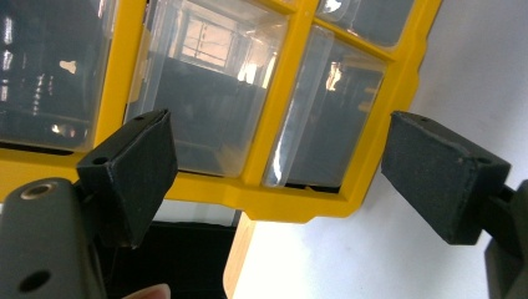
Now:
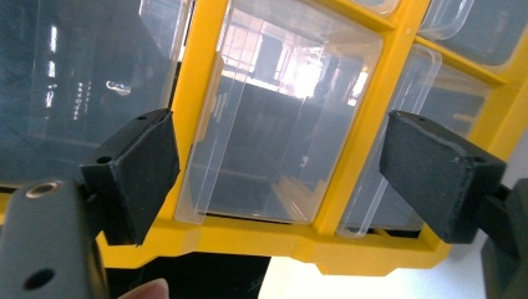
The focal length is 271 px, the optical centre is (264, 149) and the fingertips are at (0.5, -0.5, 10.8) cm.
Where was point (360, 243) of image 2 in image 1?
[281, 192]
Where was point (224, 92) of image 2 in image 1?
[149, 58]
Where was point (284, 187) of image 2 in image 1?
[224, 153]
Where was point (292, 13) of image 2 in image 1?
[218, 0]
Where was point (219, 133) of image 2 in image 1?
[147, 90]
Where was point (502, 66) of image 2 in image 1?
[394, 47]
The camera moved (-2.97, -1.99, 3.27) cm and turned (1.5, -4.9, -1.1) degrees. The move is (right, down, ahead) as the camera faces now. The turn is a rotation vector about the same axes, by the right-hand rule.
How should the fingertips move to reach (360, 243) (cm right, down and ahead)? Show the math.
In image 1: (281, 192)
Lens distortion: small
Without the rotation = (281, 192) rotated by (-1.5, 4.9, 1.1) degrees = (304, 200)
Parallax in x = 304 − 360 = -56 px
Pixels from centre = 304 − 264 = 40 px
Depth = (focal length × move right − pixels from centre × move ahead) ÷ parallax = (271 × (-2.97) − 40 × 3.27) ÷ (-56) = (-804.87 − 130.8) ÷ (-56) = -935.67 ÷ (-56) = 16.7 cm
Right of the camera = (x − centre x) × depth ÷ focal length = (360 − 264) × 16.7 ÷ 271 = 5.9 cm
Down from the camera = (y − centre y) × depth ÷ focal length = (243 − 149) × 16.7 ÷ 271 = 5.8 cm
Offset = (right, down, depth) − fingertips = (5.9, 5.8, 16.7) − (0.5, -0.5, 10.8) = (5.4, 6.3, 5.9) cm
If I closed now, would that point be between the fingertips? no
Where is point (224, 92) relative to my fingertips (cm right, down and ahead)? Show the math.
In image 1: (149, 58)
Lens distortion: small
Without the rotation = (149, 58) rotated by (-1.5, 4.9, 1.1) degrees = (178, 67)
Parallax in x = 178 − 224 = -46 px
Pixels from centre = 178 − 264 = -86 px
Depth = (focal length × move right − pixels from centre × move ahead) ÷ parallax = (271 × (-2.97) − (-86) × 3.27) ÷ (-46) = (-804.87 − (-281.22)) ÷ (-46) = -523.65 ÷ (-46) = 11.4 cm
Right of the camera = (x − centre x) × depth ÷ focal length = (224 − 264) × 11.4 ÷ 271 = -1.7 cm
Down from the camera = (y − centre y) × depth ÷ focal length = (92 − 149) × 11.4 ÷ 271 = -2.4 cm
Offset = (right, down, depth) − fingertips = (-1.7, -2.4, 11.4) − (0.5, -0.5, 10.8) = (-2.2, -1.9, 0.6) cm
If I closed now, would that point be between the fingertips? maybe
